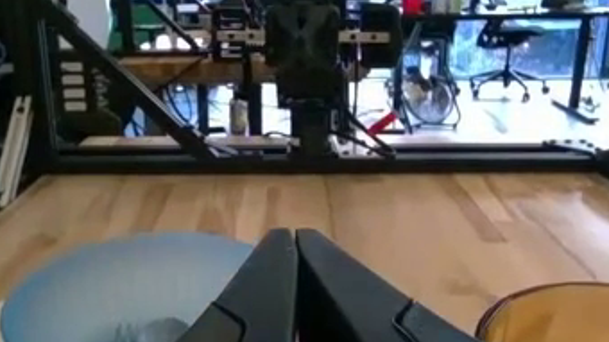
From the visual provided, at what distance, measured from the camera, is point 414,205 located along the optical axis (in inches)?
26.16

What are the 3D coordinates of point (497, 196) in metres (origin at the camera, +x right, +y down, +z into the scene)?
(0.218, 0.028, 0.691)

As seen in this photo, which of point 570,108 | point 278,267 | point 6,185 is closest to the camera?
point 278,267

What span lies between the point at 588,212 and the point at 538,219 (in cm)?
6.1

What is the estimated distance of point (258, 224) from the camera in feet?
1.981

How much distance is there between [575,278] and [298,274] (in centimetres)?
48.7

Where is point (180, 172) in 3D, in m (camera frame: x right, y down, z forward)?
(-0.163, 0.002, 0.749)

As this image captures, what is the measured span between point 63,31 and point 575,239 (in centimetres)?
60.7

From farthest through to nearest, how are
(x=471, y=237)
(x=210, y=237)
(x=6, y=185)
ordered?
(x=6, y=185) > (x=471, y=237) > (x=210, y=237)

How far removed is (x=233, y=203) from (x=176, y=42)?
1.420 m

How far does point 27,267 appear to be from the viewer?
1.648ft

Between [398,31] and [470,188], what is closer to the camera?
[398,31]

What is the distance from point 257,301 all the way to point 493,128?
385.9cm

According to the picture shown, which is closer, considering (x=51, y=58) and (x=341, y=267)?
(x=341, y=267)

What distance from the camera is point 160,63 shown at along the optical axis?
65.78 inches

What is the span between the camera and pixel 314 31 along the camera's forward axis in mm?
557

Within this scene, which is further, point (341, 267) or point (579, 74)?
point (579, 74)

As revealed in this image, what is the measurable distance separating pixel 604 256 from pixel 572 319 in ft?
1.365

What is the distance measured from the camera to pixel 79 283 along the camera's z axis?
394mm

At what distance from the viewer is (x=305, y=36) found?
55.6 cm

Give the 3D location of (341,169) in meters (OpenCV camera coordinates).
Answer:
(0.045, -0.003, 0.758)

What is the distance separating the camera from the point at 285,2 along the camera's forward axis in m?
0.584

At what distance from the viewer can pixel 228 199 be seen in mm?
669
